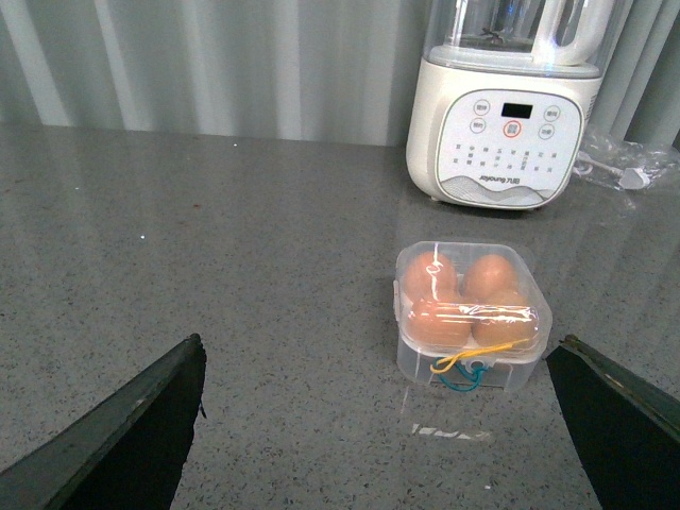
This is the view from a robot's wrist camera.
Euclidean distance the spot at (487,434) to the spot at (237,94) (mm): 658
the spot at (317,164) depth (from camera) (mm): 670
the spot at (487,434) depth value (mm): 266
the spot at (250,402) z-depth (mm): 277
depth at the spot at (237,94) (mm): 720
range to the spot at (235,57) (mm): 690
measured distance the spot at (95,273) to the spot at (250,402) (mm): 218
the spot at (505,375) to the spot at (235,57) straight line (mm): 641
